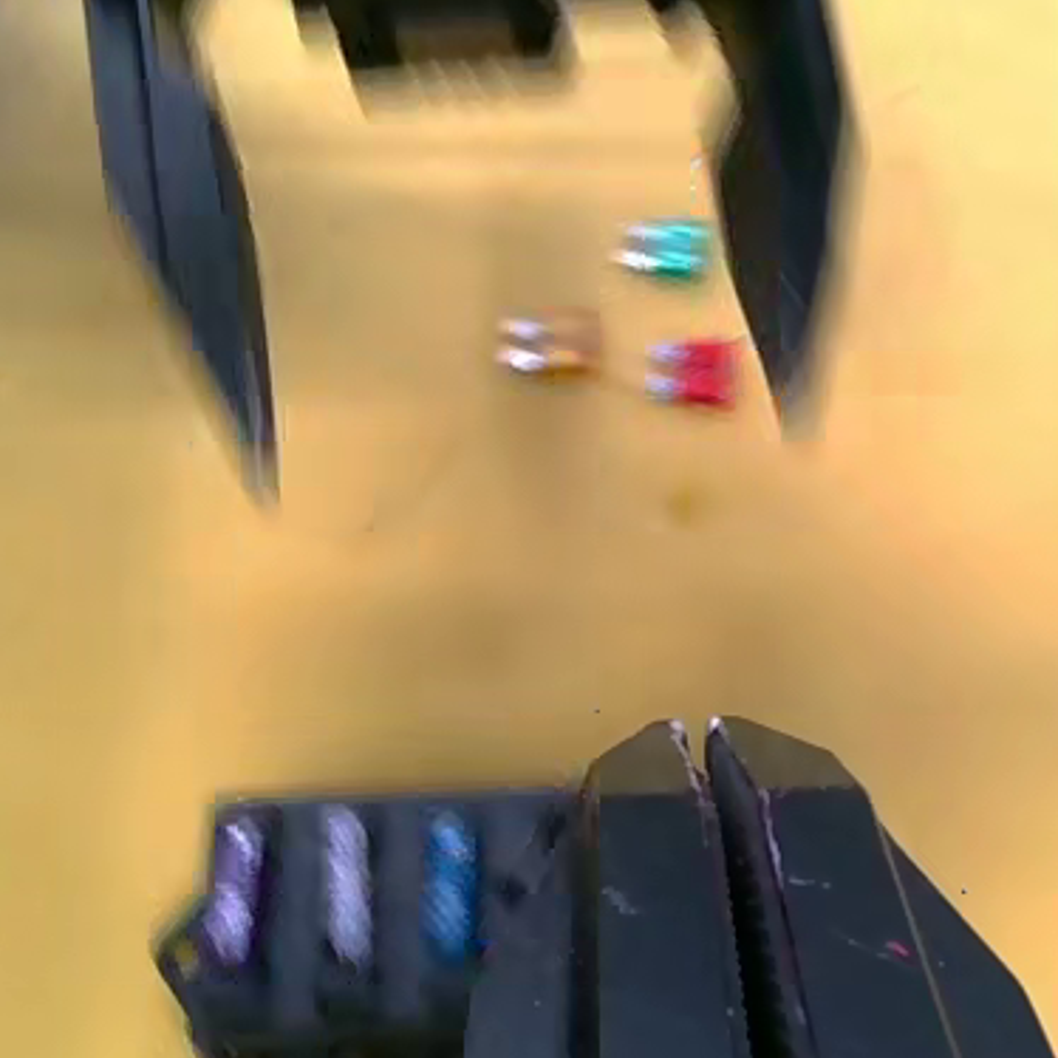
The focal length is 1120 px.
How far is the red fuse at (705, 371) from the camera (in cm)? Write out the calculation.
Real size: about 1.9 cm
Edges: (649, 368), (736, 374)
Size in the image = sqrt((736 - 649)^2 + (374 - 368)^2) = 87 px
Distance from the camera = focal length * real size / size in the image = 1120 * 1.9 / 87 = 24.5 cm
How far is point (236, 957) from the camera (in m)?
0.150
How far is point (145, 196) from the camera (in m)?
0.143
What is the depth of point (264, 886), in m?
0.156
